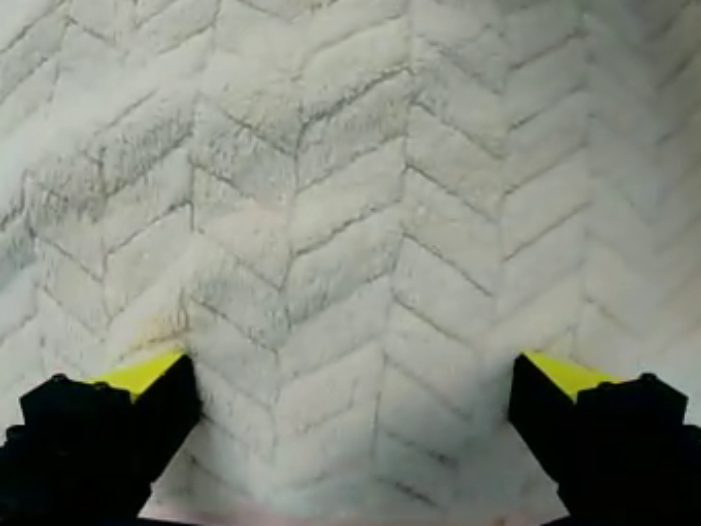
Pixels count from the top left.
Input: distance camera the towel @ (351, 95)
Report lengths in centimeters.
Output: 10.0 centimeters.
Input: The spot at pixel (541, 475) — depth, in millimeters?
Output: 111 millimeters.
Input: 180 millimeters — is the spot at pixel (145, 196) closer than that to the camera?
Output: Yes.
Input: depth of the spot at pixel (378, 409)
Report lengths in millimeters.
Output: 107 millimeters.
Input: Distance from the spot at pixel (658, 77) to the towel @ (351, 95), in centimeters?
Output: 9.5 centimeters.
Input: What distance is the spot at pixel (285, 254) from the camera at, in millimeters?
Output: 103 millimeters.
